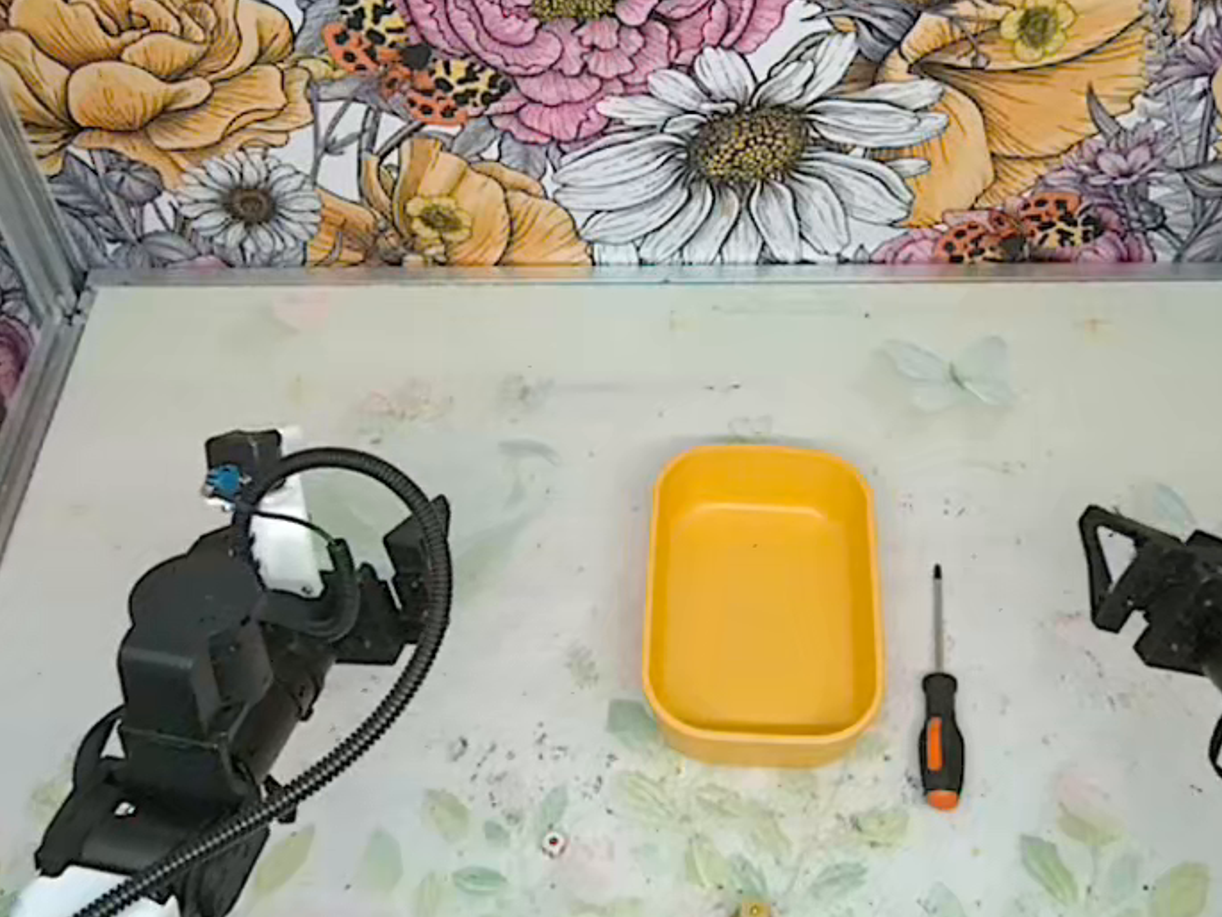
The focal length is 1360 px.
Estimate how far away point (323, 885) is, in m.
0.888
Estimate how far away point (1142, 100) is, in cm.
114.0
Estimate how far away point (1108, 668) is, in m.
0.986
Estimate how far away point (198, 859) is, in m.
0.552
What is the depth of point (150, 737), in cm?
61.8
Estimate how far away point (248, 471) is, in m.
0.681
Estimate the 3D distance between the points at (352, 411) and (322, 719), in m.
0.285
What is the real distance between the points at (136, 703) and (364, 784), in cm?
34.6
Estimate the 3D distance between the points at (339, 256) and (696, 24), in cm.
41.7
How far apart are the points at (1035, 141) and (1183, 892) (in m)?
0.614
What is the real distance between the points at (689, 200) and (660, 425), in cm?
21.9
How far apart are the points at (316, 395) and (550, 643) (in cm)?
32.7
